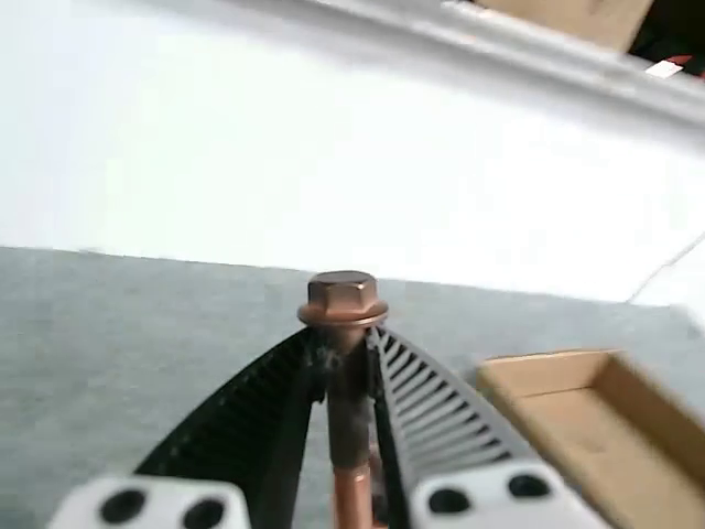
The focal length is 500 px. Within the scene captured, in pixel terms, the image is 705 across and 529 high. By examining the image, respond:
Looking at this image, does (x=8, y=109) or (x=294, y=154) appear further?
(x=294, y=154)

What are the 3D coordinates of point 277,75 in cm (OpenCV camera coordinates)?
(-6.2, -15.5, 40.5)

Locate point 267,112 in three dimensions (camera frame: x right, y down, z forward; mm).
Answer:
(-72, -128, 416)

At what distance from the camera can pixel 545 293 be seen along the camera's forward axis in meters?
0.633

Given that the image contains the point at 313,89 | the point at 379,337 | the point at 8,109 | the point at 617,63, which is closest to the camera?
the point at 379,337

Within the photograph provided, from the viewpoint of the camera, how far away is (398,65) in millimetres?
434

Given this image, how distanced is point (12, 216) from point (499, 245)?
0.468 meters

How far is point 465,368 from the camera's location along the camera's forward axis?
1.471 ft

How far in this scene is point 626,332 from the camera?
0.654 meters

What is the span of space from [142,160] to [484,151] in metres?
0.321

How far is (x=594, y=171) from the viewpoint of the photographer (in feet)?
1.851

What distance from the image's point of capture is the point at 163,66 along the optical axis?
0.376 metres

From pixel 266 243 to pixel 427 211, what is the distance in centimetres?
17.0

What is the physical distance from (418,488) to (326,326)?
47mm

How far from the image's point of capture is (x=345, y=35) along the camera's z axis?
16.08 inches

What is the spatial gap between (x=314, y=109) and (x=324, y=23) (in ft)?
0.219

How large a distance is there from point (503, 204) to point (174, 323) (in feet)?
1.181

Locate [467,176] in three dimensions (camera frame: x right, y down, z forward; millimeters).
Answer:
(117, -92, 511)

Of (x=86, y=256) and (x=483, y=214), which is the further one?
(x=483, y=214)

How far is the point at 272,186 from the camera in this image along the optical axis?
44.6cm

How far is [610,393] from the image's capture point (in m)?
0.430

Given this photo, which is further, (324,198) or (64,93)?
(324,198)

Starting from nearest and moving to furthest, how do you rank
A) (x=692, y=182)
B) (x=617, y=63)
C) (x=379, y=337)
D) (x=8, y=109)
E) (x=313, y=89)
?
(x=379, y=337) → (x=8, y=109) → (x=313, y=89) → (x=617, y=63) → (x=692, y=182)
